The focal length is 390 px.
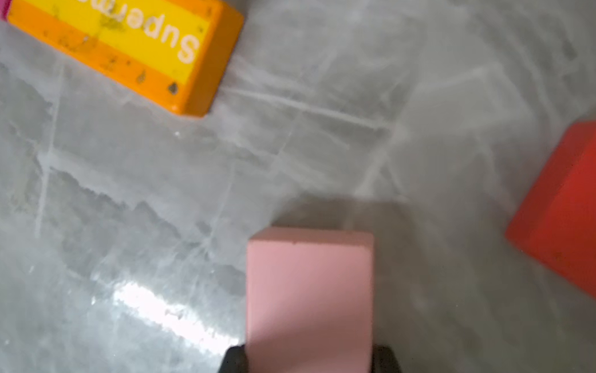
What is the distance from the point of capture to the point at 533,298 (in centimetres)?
9.3

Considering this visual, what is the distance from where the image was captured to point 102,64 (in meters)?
0.10

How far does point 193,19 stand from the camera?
0.09 m

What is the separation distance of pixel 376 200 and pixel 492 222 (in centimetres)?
2.8

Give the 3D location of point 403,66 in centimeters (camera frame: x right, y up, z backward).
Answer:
(2.7, 2.9, -9.5)

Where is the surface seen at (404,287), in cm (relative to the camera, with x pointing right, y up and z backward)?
(2.7, -2.4, -10.0)

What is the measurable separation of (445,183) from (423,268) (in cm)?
2.1

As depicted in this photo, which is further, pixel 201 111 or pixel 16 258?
pixel 16 258

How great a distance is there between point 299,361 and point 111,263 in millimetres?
64

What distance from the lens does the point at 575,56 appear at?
86 millimetres

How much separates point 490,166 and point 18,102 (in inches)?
5.49

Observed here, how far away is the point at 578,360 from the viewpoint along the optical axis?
0.09 metres

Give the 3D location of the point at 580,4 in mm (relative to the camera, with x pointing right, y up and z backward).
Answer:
(66, 40, -85)

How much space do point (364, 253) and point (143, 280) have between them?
6.8 cm

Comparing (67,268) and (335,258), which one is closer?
(335,258)

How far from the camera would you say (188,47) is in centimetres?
9.2

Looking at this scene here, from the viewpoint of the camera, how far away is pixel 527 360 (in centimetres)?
9.5

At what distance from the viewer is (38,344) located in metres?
0.13

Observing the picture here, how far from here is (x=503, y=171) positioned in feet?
0.30

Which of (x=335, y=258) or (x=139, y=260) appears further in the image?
(x=139, y=260)
